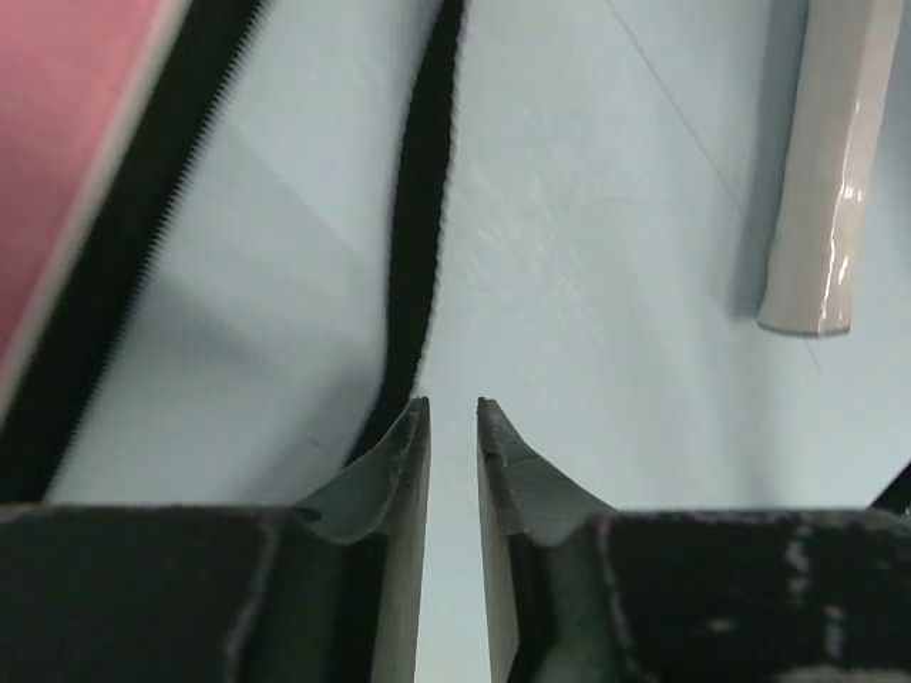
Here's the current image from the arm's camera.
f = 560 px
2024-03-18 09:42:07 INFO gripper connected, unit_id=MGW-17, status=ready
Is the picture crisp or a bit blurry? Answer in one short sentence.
The picture is a bit blurry.
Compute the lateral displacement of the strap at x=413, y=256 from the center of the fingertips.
1.2 cm to the left.
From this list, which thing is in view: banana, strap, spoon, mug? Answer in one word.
Strap
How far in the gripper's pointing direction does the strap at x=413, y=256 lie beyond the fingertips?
4.4 cm.
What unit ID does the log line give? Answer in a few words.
MGW-17
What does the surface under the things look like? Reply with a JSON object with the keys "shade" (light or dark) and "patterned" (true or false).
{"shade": "light", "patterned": false}
